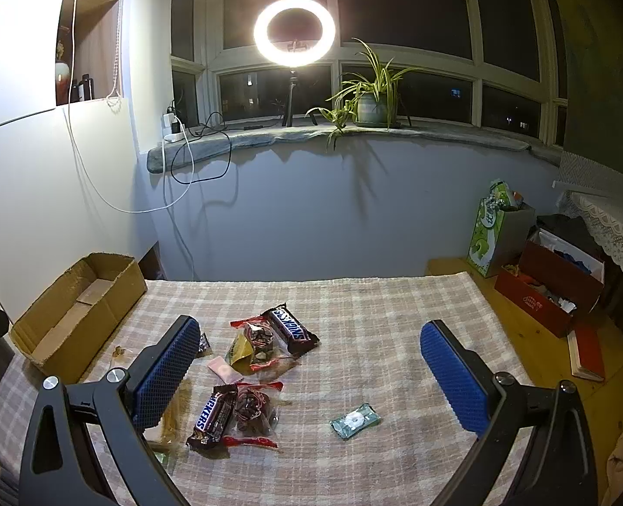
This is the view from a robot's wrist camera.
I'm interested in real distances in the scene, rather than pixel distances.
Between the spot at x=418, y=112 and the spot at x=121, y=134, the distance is 1476 millimeters.
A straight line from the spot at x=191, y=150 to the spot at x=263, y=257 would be 418 millimeters long.
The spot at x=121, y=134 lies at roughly 596 millimeters from the camera.
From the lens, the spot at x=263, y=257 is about 884 millimeters away.
